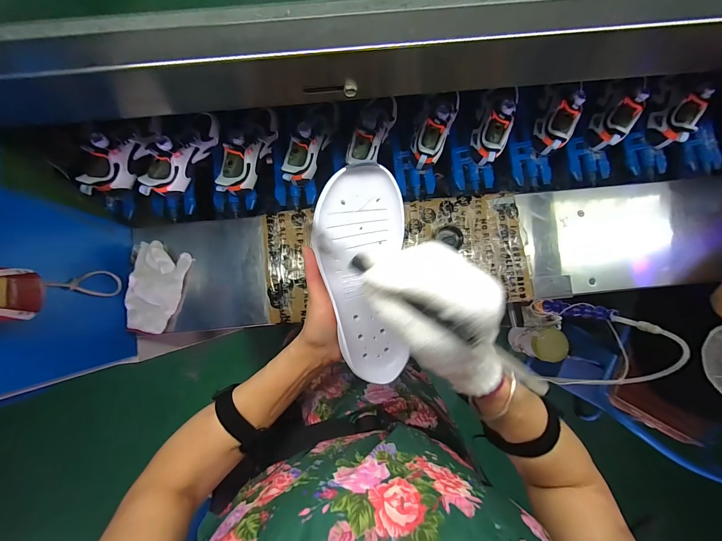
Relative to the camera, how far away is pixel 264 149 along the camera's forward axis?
66.9cm

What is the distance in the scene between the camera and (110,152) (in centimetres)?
61.4

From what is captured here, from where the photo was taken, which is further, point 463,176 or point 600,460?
point 600,460

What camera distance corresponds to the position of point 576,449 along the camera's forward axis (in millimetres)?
319

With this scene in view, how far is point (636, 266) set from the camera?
1.27 m

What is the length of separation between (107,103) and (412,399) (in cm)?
75.7

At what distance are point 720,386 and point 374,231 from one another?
2.994 feet

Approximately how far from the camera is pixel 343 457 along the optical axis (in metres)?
0.26

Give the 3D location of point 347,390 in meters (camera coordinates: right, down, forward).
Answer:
(-0.018, 0.161, 0.406)

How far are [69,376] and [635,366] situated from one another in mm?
1358

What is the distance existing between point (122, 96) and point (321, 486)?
0.76 m

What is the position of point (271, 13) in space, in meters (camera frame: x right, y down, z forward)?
(-0.090, -0.257, 0.304)

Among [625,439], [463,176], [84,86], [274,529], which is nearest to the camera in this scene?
[274,529]

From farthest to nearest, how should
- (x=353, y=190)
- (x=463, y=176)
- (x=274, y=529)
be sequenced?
(x=463, y=176), (x=353, y=190), (x=274, y=529)

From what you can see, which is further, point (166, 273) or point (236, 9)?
point (166, 273)

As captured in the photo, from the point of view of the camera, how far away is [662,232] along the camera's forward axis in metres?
1.11

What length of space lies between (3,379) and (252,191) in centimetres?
51.7

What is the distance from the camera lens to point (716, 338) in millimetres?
677

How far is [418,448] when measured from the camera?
0.886ft

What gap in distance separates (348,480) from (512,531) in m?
0.11

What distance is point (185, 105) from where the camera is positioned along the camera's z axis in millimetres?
686

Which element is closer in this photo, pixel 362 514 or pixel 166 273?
pixel 362 514

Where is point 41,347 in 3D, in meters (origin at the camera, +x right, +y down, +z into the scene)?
(-0.543, 0.131, 0.516)
